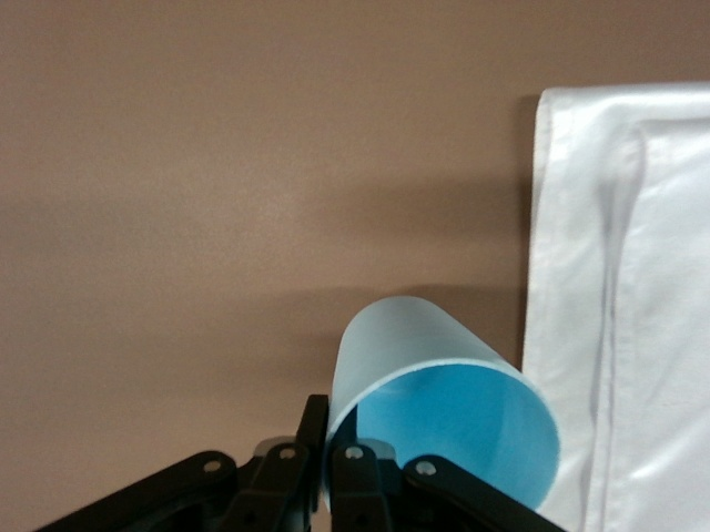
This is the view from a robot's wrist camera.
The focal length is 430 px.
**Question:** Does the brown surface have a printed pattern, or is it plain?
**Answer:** Plain, with no printed pattern

**Question:** What distance separates pixel (47,277) from pixel (494,257) (centimeters)? Tell me briefly.
**Answer:** approx 25 cm

**Question:** What's the distance between pixel (122,207) and the folded cloth near (621,277) (centimeters)? Tell me briefly.
**Answer:** Roughly 27 cm.

**Question:** Of the two, pixel (298,432) and pixel (494,257), which one is farther back? Tell me briefly.
**Answer:** That's pixel (494,257).

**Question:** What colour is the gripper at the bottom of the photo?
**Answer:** The gripper is black.

**Question:** Range to the folded cloth near (621,277) (centimeters)? Tell me briefly.
**Answer:** Roughly 22 cm.

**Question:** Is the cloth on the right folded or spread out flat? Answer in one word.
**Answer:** Folded

